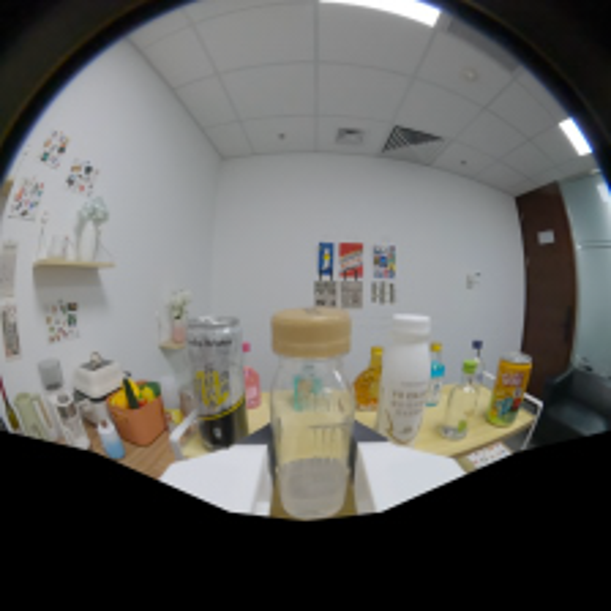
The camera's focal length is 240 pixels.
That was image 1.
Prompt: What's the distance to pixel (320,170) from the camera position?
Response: around 1.95 meters

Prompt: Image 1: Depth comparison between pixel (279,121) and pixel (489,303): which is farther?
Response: pixel (489,303)

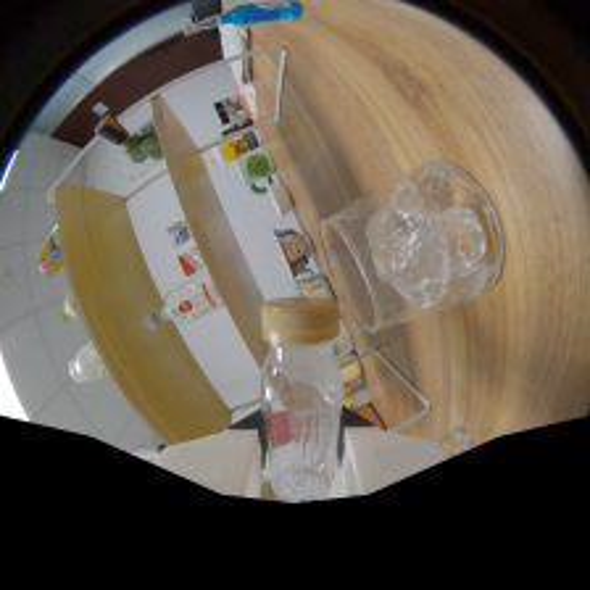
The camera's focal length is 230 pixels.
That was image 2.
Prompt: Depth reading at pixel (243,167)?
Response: around 0.54 meters

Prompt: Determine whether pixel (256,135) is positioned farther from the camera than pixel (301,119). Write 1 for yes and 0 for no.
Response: 1

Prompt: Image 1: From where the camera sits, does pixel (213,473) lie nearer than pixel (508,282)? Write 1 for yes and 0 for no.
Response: 1

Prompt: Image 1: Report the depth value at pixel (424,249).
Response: around 1.97 meters

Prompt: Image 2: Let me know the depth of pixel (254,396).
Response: around 1.81 meters

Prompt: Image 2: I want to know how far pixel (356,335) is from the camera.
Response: around 0.54 meters

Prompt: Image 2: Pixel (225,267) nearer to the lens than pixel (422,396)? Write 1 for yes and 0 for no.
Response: 1

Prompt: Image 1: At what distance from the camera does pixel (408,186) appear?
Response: around 1.94 meters

